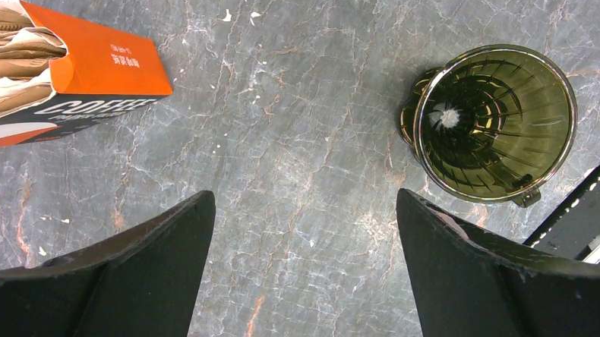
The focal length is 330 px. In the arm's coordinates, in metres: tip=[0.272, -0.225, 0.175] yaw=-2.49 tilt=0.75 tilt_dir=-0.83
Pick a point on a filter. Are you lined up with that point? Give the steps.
Filter: pixel (489, 109)
Going straight down, the gripper lands at: (320, 151)
Offset right in the picture ≈ 0.143 m
Offset up in the picture ≈ 0.038 m
Picture right, in the arm's axes = (cos(yaw), sin(yaw)) = (cos(-2.49), sin(-2.49)) = (-0.795, -0.606)
Picture up, in the arm's axes = (-sin(yaw), cos(yaw)) = (0.606, -0.795)
Move = offset right * picture right + offset up * picture up = 0.143 * (-0.795, -0.606) + 0.038 * (0.606, -0.795) = (-0.091, -0.117) m
New position = tip + move = (0.272, -0.225) + (-0.091, -0.117) = (0.181, -0.342) m
Distance to move = sqrt((-0.091)^2 + (-0.117)^2) = 0.148 m
Lined up (within 0.02 m)? 0.148 >= 0.02, so no
